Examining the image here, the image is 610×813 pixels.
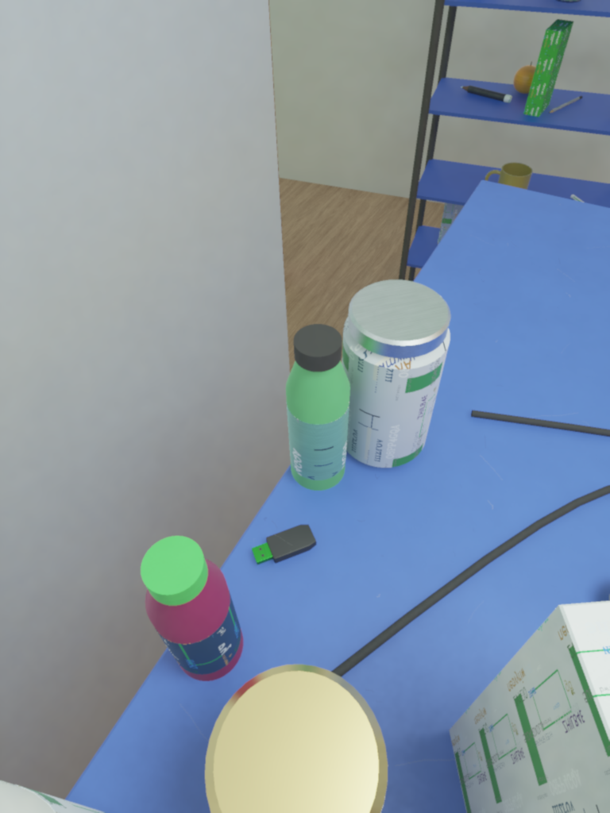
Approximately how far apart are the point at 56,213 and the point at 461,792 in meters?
0.587

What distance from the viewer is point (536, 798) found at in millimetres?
202

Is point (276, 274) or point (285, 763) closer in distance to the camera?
point (285, 763)

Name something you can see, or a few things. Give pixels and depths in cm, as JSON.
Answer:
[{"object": "plug", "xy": [285, 545], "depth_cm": 39.2}]

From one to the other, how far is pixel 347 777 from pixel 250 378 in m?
0.910

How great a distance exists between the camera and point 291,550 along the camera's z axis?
15.30 inches

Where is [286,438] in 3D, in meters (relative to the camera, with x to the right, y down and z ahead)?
(-0.048, 0.082, 1.409)

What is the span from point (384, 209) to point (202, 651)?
93.55 inches

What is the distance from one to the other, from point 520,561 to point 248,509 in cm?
101.0

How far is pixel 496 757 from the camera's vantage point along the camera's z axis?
0.794 feet

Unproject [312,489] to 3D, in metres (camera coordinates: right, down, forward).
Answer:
(0.006, 0.065, 0.429)

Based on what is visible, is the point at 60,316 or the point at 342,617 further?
the point at 60,316

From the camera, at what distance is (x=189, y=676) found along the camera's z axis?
342 millimetres

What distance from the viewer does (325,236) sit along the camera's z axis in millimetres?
2283

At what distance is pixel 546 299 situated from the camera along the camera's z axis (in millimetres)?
577

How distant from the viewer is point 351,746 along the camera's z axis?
0.223 metres

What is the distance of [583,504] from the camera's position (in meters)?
0.414

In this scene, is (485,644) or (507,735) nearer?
(507,735)
